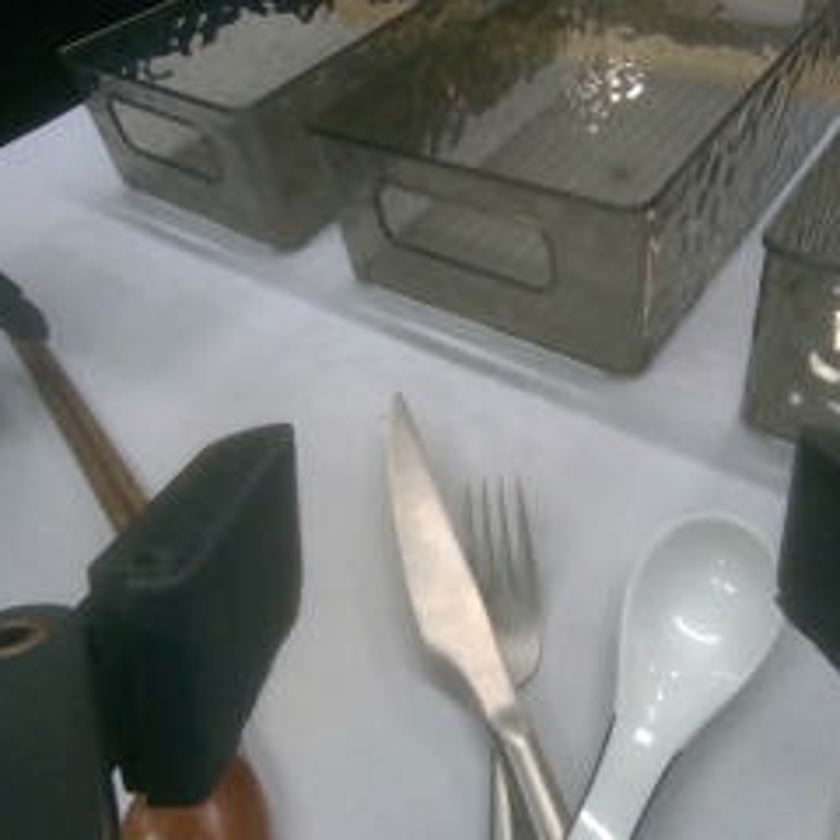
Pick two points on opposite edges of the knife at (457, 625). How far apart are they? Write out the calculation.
Real span ≈ 1.9 cm
Edge pixels: (423, 639), (485, 615)
Span in pixels = sqrt((485 - 423)^2 + (639 - 615)^2) = 66 px
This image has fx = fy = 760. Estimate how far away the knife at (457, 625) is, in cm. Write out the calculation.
Distance from the camera = focal length * real span / span in pixels = 760 * 1.9 / 66 = 21.9 cm
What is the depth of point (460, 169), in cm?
26.8
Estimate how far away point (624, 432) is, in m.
0.277
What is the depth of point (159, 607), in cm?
6.4
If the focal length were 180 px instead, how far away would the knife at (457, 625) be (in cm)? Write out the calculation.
Distance from the camera = focal length * real span / span in pixels = 180 * 1.9 / 66 = 5.2 cm
